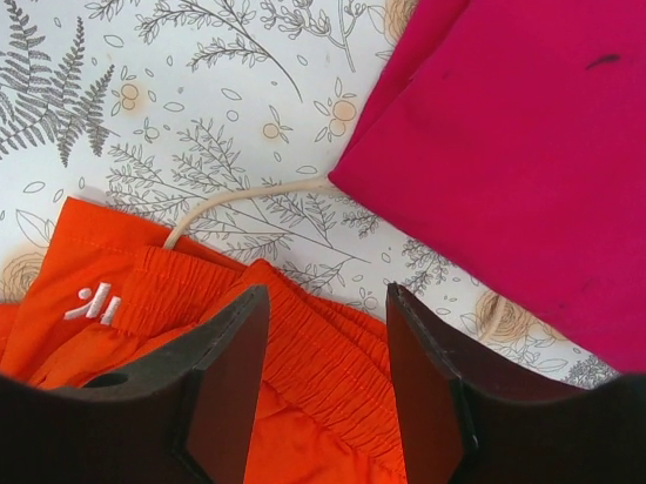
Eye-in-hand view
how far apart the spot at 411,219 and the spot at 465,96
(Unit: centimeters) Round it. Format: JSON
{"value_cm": 7}
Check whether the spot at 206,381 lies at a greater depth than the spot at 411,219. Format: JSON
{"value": false}
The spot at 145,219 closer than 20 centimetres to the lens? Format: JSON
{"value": false}
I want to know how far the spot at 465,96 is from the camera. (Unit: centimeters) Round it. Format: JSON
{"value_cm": 23}
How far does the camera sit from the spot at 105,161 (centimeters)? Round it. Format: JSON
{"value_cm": 26}
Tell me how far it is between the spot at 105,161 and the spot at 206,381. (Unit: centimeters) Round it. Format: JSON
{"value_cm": 22}
